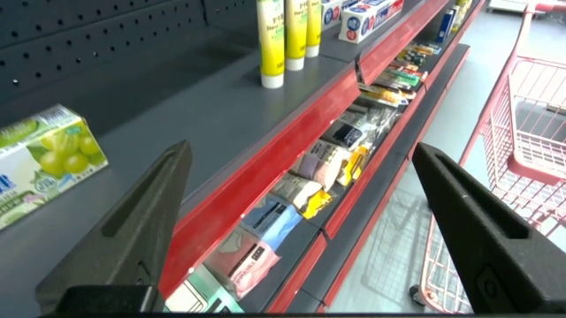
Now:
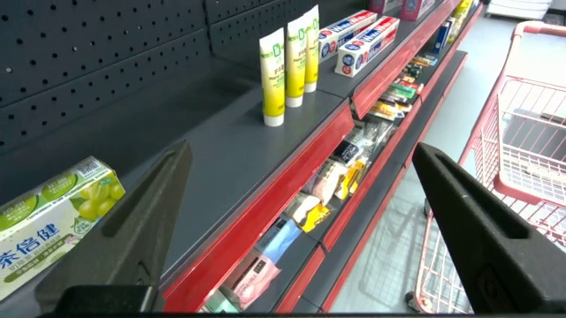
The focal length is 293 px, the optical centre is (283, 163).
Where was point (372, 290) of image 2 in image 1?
[375, 283]
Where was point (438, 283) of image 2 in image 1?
[443, 276]
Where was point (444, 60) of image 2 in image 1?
[447, 51]
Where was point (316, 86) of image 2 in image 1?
[318, 50]
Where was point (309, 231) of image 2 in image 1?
[310, 218]
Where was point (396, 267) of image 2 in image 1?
[400, 260]
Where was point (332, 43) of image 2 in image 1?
[335, 9]
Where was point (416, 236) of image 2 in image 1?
[420, 228]
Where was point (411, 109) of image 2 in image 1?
[415, 96]
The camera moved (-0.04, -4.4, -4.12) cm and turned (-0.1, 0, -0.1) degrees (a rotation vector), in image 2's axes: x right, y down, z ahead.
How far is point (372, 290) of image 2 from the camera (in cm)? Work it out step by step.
In image 1: (375, 283)
Lens distortion: small
With the camera's turn undone = (375, 283) rotated by (0.1, 0, 0.1) degrees = (375, 283)
Disparity in y = 283 - 290 = -7 px, too small to triangulate
Estimated depth ≈ 120.1 cm
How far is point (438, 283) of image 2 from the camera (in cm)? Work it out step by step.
In image 1: (443, 276)
Lens distortion: small
With the camera's turn undone = (443, 276) rotated by (0.1, 0, 0.1) degrees = (443, 276)
Disparity in y = 276 - 283 = -7 px, too small to triangulate
Estimated depth ≈ 119.6 cm
